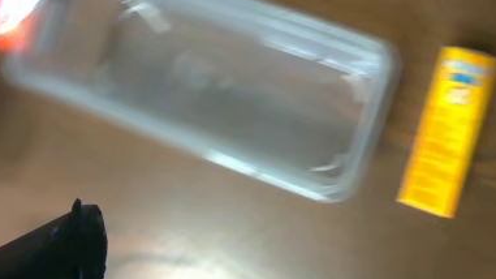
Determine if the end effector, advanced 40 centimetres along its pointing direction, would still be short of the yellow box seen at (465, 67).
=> No
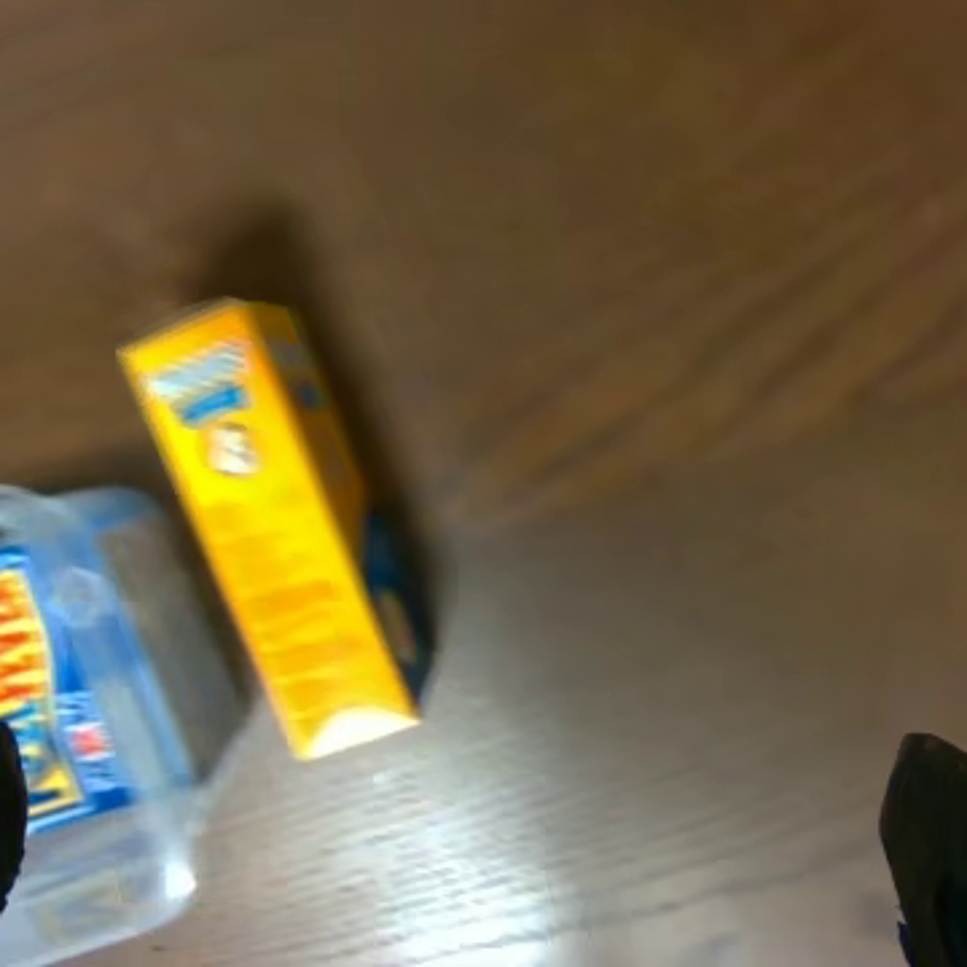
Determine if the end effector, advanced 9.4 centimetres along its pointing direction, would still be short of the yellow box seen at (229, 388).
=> Yes
